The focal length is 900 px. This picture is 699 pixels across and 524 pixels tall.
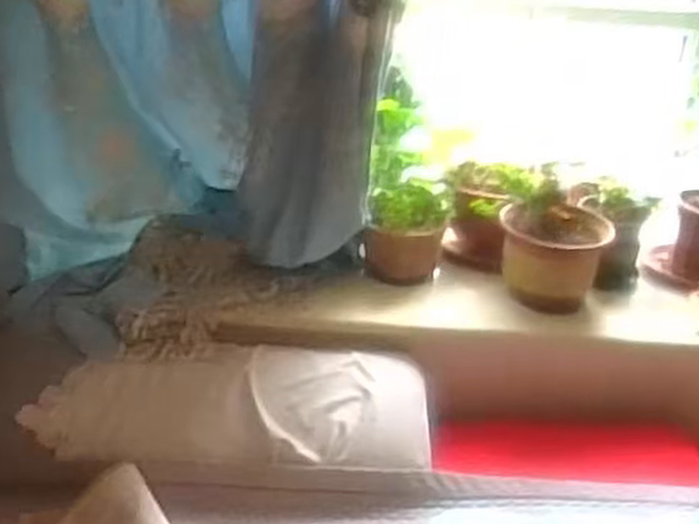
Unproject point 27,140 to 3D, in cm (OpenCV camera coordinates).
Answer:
(-56.8, -21.5, 156.6)

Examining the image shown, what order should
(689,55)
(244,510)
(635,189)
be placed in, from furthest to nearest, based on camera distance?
(689,55), (635,189), (244,510)

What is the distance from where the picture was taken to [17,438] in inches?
60.09

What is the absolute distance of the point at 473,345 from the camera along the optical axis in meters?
1.827

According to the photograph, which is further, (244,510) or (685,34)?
(685,34)

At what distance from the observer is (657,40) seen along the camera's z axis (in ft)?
7.236

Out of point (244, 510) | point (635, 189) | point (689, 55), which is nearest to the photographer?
point (244, 510)

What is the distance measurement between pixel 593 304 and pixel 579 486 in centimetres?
38.2

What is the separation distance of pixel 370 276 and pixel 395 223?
13.2 cm

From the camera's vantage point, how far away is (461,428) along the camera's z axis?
70.93 inches

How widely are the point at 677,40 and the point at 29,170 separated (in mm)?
1506

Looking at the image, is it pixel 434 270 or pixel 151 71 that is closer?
pixel 151 71

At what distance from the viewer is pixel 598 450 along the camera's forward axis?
175.6 cm

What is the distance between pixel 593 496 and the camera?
5.298ft

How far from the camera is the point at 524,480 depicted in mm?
1645

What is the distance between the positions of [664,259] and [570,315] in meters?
0.287

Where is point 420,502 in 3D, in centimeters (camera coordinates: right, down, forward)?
(12.3, 42.1, 157.9)

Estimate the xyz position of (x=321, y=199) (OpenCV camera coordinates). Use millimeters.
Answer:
(-48, -105, 1523)

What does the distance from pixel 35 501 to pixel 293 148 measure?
2.430 feet

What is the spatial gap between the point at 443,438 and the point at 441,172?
0.564 m

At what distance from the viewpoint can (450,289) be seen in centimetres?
189.0

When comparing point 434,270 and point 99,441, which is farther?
point 434,270

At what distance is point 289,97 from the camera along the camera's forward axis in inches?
58.71
